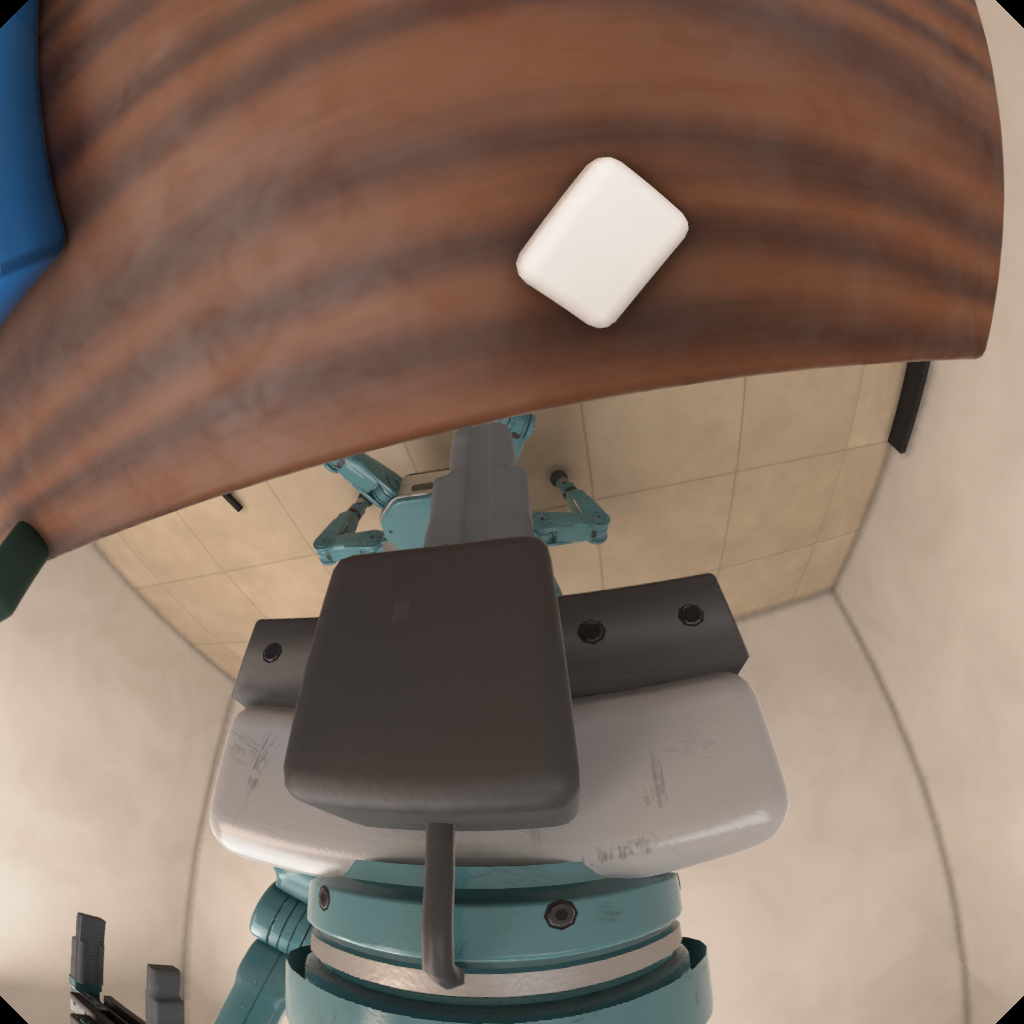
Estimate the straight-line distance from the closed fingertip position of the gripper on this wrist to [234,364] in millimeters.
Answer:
134

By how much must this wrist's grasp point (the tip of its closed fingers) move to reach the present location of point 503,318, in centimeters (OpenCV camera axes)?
(0.6, -6.0, 0.8)

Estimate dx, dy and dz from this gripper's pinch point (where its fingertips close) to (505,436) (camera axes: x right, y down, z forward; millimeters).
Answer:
(7, -4, -18)

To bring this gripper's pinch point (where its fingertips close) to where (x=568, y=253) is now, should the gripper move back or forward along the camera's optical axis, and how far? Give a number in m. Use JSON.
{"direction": "back", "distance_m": 0.028}

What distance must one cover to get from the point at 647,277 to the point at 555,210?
0.137ft

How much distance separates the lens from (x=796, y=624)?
155.5 centimetres

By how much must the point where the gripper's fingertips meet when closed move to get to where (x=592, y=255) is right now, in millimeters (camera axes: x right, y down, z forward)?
(38, -70, -28)

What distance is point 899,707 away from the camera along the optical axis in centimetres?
106.8

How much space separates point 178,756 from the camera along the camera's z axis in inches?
53.44

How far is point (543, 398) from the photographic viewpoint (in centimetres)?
19.0

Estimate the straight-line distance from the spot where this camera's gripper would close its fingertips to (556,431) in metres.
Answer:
0.913

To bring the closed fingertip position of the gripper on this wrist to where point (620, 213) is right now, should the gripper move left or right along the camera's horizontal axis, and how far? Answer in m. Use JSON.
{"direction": "right", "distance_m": 0.047}

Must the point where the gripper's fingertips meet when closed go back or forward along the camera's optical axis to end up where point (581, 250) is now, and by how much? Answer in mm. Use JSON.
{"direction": "back", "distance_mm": 29}

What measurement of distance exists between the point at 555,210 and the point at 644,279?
0.135 ft

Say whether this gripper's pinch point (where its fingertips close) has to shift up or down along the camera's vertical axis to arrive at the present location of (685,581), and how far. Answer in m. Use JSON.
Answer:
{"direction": "down", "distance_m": 0.033}

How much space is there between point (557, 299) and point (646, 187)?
55mm

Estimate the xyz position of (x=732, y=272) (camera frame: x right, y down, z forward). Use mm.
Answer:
(97, -105, 149)

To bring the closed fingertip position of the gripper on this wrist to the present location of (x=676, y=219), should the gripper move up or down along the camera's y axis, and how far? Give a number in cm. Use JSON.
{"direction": "up", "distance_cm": 8.4}

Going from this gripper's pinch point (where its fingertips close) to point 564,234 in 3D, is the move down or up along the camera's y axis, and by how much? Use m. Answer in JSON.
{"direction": "up", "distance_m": 0.075}

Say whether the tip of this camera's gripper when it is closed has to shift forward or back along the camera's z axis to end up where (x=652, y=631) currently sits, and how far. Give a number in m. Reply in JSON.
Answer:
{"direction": "back", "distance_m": 0.090}
